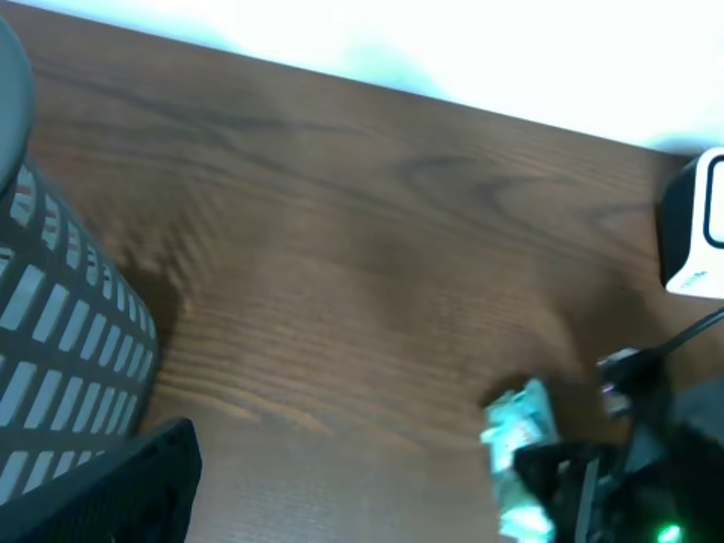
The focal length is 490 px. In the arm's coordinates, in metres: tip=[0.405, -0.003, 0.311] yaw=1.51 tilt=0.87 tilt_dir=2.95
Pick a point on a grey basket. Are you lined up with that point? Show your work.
Grey basket: at (52, 332)
Going straight down, the gripper lands at: (367, 470)
Error right in the picture ~ -0.156 m
Error up in the picture ~ 0.055 m
Picture right, in the arm's axes = (cos(yaw), sin(yaw)) = (cos(1.51), sin(1.51)) = (0.061, 0.998)
Picture up, in the arm's axes = (-sin(yaw), cos(yaw)) = (-0.998, 0.061)
Move = error right * picture right + error up * picture up = -0.156 * (0.061, 0.998) + 0.055 * (-0.998, 0.061) = (-0.064, -0.152) m
New position = tip + move = (0.405, -0.003) + (-0.064, -0.152) = (0.341, -0.155) m
Distance to move = sqrt((-0.064)**2 + (-0.152)**2) = 0.165 m
Lined up (within 0.02 m)? 0.165 >= 0.02, so no
